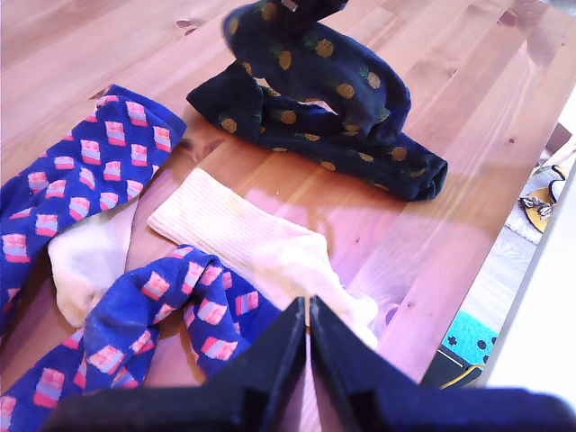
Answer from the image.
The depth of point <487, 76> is 511 mm.
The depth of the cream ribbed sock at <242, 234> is 364 mm.
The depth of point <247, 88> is 398 mm.
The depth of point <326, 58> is 318 mm.
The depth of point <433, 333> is 339 mm.
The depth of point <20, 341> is 301 mm.
